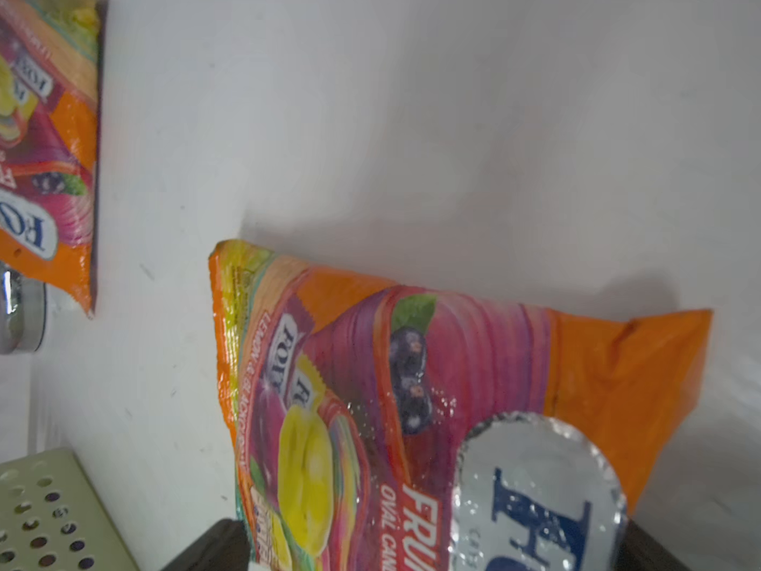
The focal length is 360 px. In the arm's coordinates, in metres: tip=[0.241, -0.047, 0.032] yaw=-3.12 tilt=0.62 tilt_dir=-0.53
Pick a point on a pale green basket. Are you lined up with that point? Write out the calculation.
Pale green basket: pixel (20, 556)
Spot straight below the gripper: (413, 530)
Error right in the picture ≈ -0.262 m
Error up in the picture ≈ -0.105 m
Picture right, in the arm's axes = (cos(yaw), sin(yaw)) = (cos(-3.12), sin(-3.12)) = (-1.000, -0.022)
Picture up, in the arm's axes = (-sin(yaw), cos(yaw)) = (0.022, -1.000)
Move = error right · picture right + error up · picture up = -0.262 · (-1.000, -0.022) + (-0.105) · (0.022, -1.000) = (0.260, 0.111) m
Goal = tip + move = (0.241, -0.047) + (0.260, 0.111) = (0.501, 0.064) m
Distance to move = √(0.260² + 0.111²) = 0.283 m
Lined up (within 0.02 m)? 0.283 ≥ 0.02, so no
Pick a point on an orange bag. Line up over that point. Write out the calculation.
Orange bag: pixel (367, 369)
Spot straight below the gripper: (413, 530)
Error right in the picture ≈ -0.008 m
Error up in the picture ≈ 0.041 m
Picture right, in the arm's axes = (cos(yaw), sin(yaw)) = (cos(-3.12), sin(-3.12)) = (-1.000, -0.022)
Picture up, in the arm's axes = (-sin(yaw), cos(yaw)) = (0.022, -1.000)
Move = error right · picture right + error up · picture up = -0.008 · (-1.000, -0.022) + 0.041 · (0.022, -1.000) = (0.009, -0.041) m
Goal = tip + move = (0.241, -0.047) + (0.009, -0.041) = (0.250, -0.088) m
Distance to move = √(0.009² + (-0.041)²) = 0.042 m
Lined up before the move (within 0.02 m)? 0.042 ≥ 0.02, so no
